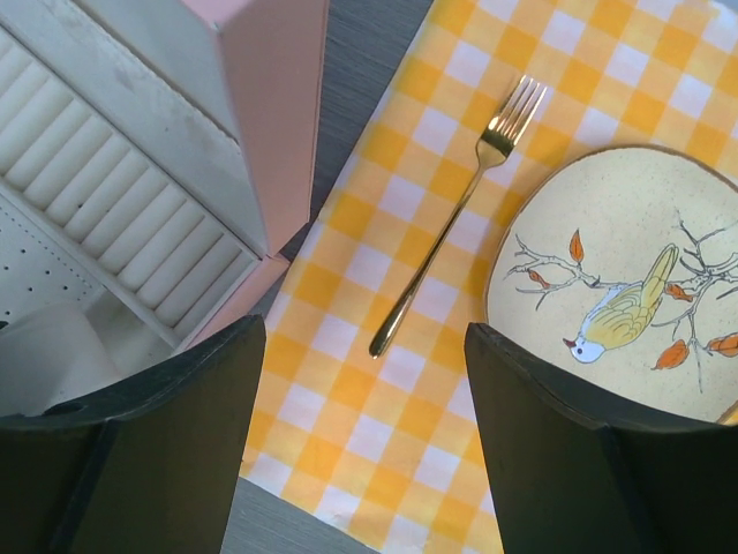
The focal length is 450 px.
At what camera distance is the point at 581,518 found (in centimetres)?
7.1

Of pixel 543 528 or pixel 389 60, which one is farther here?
pixel 389 60

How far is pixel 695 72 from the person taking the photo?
12.46 inches

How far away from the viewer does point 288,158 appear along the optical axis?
0.139 metres

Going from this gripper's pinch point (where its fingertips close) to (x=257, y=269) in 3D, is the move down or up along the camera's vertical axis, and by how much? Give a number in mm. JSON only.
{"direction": "up", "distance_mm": 22}

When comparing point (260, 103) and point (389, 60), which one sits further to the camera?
point (389, 60)

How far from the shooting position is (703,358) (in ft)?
1.005

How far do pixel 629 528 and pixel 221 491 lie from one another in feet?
0.291

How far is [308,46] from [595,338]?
0.283 meters

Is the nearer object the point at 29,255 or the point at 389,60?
the point at 29,255

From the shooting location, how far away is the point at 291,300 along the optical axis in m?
0.303

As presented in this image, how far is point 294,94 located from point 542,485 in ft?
0.330

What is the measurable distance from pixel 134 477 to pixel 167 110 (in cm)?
17.4

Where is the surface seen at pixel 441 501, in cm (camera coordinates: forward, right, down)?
(30.6, 4.8, 15.3)

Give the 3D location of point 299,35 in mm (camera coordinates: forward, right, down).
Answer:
(90, -14, -49)

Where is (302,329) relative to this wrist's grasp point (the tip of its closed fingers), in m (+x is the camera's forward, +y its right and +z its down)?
(0.155, -0.043, 0.018)

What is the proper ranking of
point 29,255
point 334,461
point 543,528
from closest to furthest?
point 543,528 < point 29,255 < point 334,461

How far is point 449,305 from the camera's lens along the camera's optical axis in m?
0.310

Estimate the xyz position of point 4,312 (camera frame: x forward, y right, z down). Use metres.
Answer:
(0.229, -0.188, 0.018)

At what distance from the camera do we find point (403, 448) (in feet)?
1.006

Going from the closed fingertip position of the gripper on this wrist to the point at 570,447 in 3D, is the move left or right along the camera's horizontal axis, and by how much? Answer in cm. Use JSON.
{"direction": "right", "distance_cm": 3.5}

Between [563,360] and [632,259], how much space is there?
0.277 ft

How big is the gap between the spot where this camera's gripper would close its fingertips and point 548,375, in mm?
67

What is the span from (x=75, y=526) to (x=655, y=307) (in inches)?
13.45

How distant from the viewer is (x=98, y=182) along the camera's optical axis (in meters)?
0.240

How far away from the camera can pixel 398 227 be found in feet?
1.012

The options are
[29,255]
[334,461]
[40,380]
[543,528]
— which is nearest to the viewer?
[543,528]
